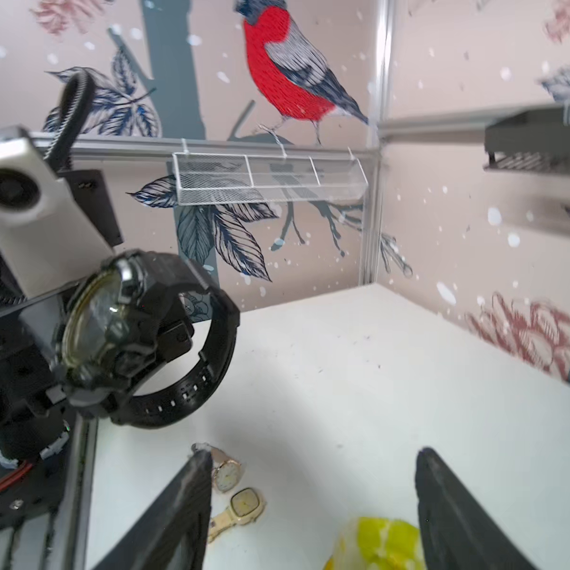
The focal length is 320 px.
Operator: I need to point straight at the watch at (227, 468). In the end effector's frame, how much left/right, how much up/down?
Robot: The sideways and vertical offset from the gripper's axis to the watch at (227, 468) is 4 inches left and 11 inches down.
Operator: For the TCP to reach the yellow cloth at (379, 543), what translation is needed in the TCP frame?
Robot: Head 2 inches right, 7 inches down and 3 inches forward.
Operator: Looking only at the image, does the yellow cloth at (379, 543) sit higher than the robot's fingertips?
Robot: No.
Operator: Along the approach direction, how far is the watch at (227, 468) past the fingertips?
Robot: 8 inches or so.
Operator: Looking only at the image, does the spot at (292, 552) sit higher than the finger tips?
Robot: No.
